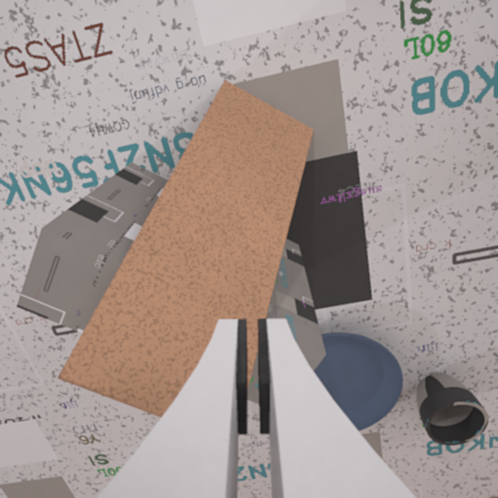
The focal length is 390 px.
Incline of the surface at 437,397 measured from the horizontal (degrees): 87
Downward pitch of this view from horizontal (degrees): 65
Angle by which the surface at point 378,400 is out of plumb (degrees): 47
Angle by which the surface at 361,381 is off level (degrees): 0
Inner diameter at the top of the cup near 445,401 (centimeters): 4.4
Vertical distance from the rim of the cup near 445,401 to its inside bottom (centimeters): 3.8
